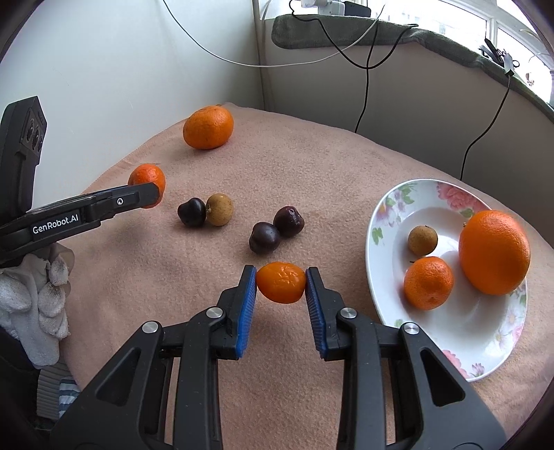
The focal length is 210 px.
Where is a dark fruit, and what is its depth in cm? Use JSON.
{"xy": [191, 211], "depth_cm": 18.2}
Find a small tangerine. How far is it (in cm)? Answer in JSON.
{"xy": [280, 282], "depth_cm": 10.9}
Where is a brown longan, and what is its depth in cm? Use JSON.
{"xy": [219, 209], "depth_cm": 17.9}
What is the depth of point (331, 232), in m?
0.18
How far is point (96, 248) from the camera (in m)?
0.17
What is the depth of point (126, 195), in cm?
12.9
